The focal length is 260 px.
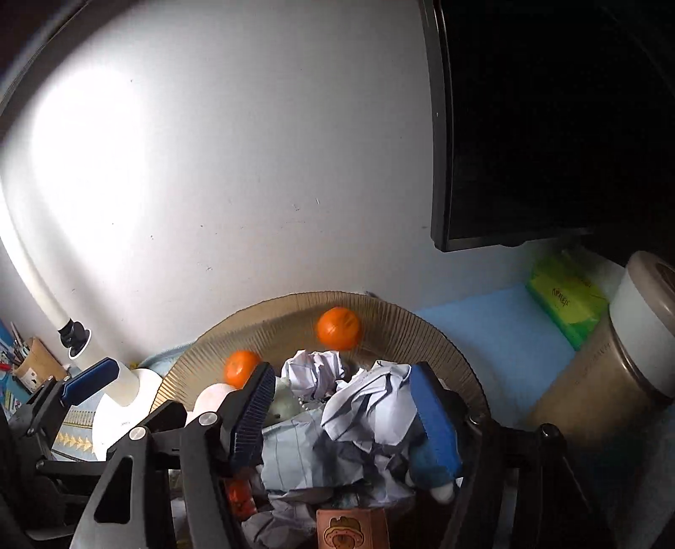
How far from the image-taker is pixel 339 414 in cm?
14.1

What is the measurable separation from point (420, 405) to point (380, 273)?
18.7 centimetres

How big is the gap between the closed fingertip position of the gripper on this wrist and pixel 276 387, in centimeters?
6.9

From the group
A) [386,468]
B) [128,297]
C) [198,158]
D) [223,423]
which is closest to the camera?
[223,423]

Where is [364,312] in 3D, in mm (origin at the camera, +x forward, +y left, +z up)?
(245, -22, -12)

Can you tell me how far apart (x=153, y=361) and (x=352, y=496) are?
0.318m

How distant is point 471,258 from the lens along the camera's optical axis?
28.0 centimetres

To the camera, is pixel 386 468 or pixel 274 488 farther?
pixel 386 468

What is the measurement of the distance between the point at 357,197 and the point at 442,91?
0.454ft

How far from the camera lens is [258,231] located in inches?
8.64

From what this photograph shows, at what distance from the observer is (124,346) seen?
0.270 meters

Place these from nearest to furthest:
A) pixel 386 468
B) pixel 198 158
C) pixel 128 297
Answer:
pixel 386 468
pixel 198 158
pixel 128 297

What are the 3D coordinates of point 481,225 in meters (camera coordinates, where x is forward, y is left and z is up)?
(0.123, -0.077, 0.040)

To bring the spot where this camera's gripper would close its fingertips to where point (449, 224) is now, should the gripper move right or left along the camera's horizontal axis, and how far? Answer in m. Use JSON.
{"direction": "right", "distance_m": 0.056}

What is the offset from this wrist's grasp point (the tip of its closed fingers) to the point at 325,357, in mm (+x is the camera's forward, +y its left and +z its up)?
(102, 15, -16)

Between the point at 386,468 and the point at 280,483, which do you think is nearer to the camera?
the point at 280,483

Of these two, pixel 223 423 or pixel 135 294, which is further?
pixel 135 294

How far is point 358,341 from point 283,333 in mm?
86

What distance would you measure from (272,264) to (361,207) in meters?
0.100

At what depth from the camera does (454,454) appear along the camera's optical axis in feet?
0.206

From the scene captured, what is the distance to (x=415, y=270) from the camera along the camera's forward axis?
278 mm

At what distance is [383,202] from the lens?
22.2 cm

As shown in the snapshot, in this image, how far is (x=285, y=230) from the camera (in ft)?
0.734

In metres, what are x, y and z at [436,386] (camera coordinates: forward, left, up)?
(0.094, -0.038, -0.034)

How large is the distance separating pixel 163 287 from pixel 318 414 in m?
0.211

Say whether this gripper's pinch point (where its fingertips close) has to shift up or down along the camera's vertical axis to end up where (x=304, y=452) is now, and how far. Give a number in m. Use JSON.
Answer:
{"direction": "down", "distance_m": 0.051}

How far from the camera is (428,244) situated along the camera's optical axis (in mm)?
259
